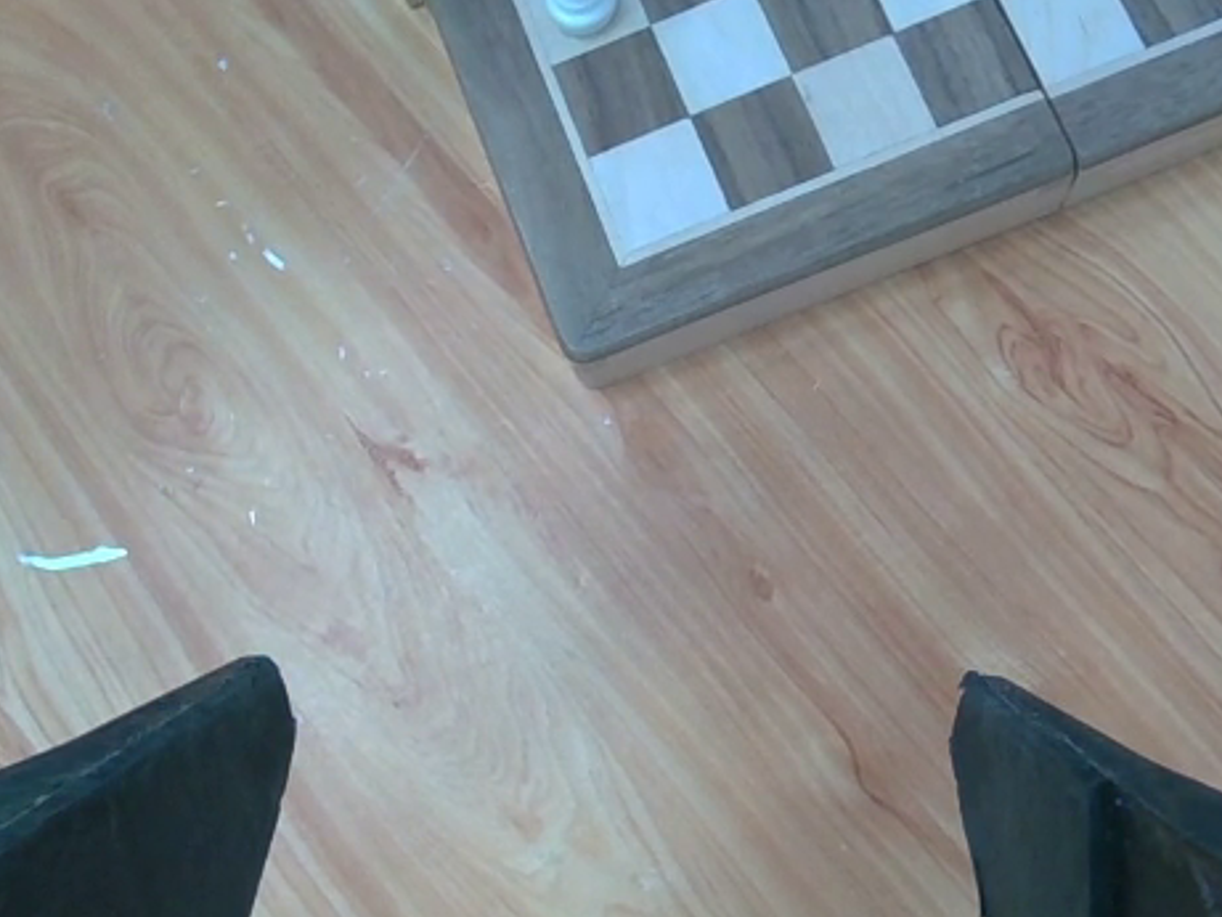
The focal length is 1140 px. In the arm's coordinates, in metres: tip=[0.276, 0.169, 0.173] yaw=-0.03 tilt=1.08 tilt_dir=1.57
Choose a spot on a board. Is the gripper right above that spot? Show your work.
Board: pixel (857, 91)
Going straight down, the gripper lands at: (687, 741)
Gap right in the picture: about 0.049 m
Gap up in the picture: about 0.171 m
Picture right, in the arm's axes = (cos(yaw), sin(yaw)) = (cos(-0.03), sin(-0.03)) = (1.000, -0.030)
Picture up, in the arm's axes = (-sin(yaw), cos(yaw)) = (0.030, 1.000)
Move = gap right * picture right + gap up * picture up = 0.049 * (1.000, -0.030) + 0.171 * (0.030, 1.000) = (0.054, 0.170) m
Target = tip + move = (0.276, 0.169) + (0.054, 0.170) = (0.330, 0.339) m
Length of the move = sqrt(0.054^2 + 0.170^2) = 0.178 m
Lined up (within 0.02 m)? 0.178 >= 0.02, so no
